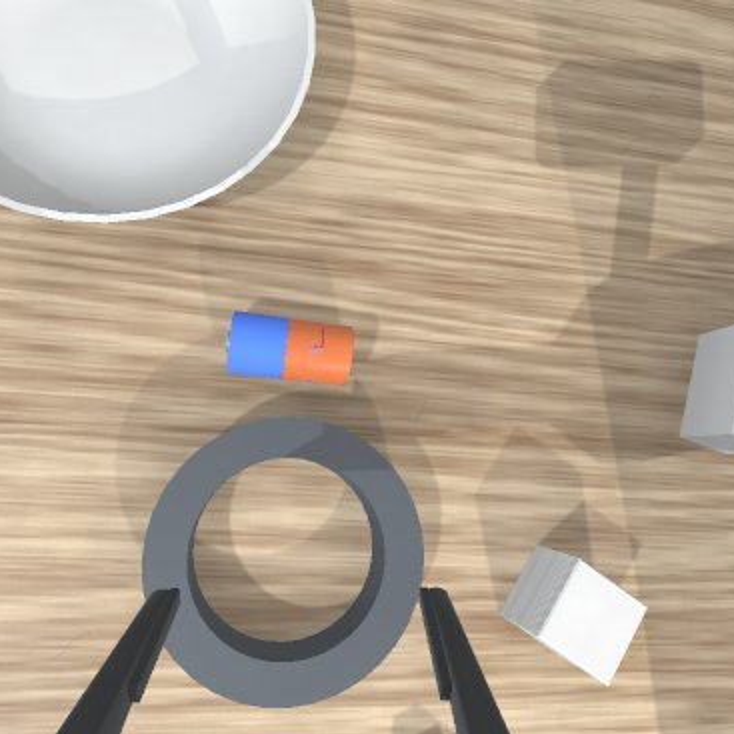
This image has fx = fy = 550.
(1) Relative to where the hand is now, is the bowl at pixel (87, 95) left or right?
Solution: Left
(2) At what distance from the camera does the bowl appear? Roughly is fine. Spell it out.
Solution: Twenty-four centimetres
(3) what sideways move puts the gripper in line with the block at pixel (575, 611)? Roughly is fine. Spell it out.
Solution: Ten centimetres to the right
(4) Which gripper-frame move puts the fingers right at the roll of tape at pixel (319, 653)? Roughly is fine. Spell it out.
Solution: Zero centimetres to the right, six centimetres down and five centimetres forward
(5) What up/down adjustment of the end effector, in its own frame, centers it on the battery? Roughly is fine. Spell it out.
Solution: Five centimetres up
(6) From the fingertips, how would one move along the gripper's axes to arrive at the point at (583, 7)? Roughly is fine. Spell it out.
Solution: Fourteen centimetres to the right, twenty-one centimetres up and twenty-two centimetres forward
